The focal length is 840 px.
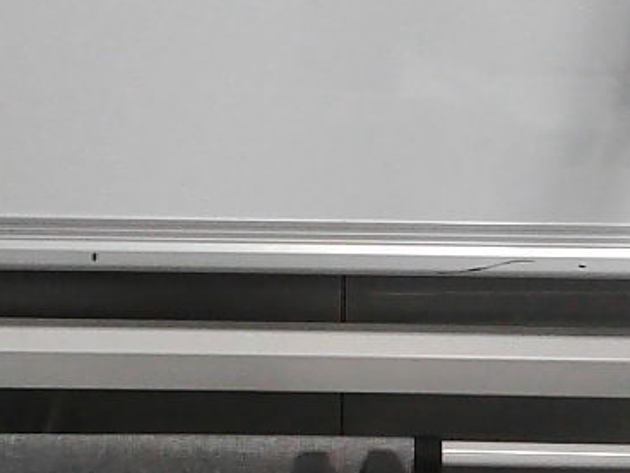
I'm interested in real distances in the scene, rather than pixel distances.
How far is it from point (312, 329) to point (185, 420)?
70mm

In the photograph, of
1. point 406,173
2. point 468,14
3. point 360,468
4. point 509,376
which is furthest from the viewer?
point 509,376

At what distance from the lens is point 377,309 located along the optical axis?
1.017ft

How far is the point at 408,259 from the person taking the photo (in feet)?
0.927

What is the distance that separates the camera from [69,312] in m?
0.318

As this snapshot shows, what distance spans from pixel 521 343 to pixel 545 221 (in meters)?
0.054

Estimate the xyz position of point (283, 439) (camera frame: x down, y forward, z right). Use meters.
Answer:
(0.082, 0.340, -0.013)

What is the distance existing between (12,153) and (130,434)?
0.423ft

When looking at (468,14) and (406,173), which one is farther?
(406,173)

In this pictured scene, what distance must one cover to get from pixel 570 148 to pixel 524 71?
0.031 metres

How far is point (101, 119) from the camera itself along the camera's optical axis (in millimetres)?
265

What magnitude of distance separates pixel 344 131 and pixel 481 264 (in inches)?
2.60

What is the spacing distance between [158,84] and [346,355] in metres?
0.117

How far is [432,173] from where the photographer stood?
270mm

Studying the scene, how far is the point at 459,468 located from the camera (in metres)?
0.356

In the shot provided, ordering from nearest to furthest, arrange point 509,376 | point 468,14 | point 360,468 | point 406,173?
point 360,468, point 468,14, point 406,173, point 509,376

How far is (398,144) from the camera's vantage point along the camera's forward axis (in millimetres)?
265

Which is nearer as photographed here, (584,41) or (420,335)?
(584,41)

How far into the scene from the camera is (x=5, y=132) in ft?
0.883

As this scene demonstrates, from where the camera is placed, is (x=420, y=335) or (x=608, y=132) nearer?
(x=608, y=132)

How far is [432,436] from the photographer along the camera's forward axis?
0.342 metres

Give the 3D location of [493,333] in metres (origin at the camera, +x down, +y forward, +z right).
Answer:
(0.036, 0.312, 0.067)

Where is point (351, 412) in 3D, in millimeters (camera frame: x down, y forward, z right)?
(71, 337, 15)
